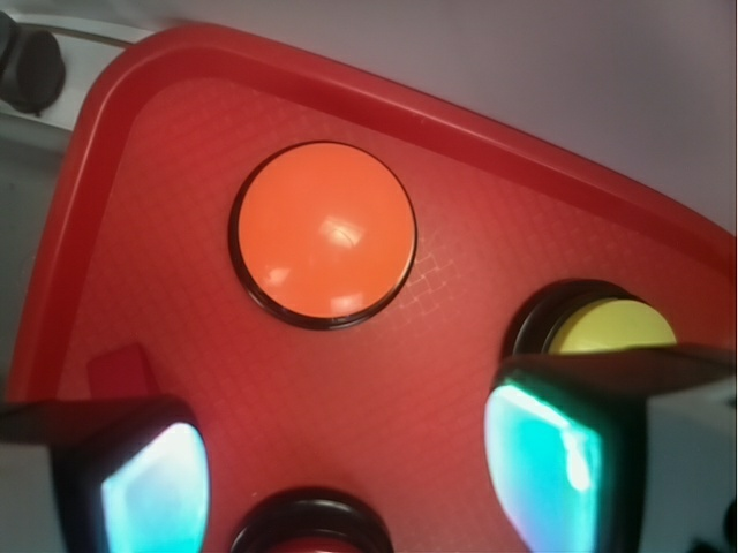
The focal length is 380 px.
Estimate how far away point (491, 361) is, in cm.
19.7
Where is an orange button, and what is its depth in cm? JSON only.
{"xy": [324, 235], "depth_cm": 15.2}
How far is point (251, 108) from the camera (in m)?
0.181
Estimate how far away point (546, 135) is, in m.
0.194
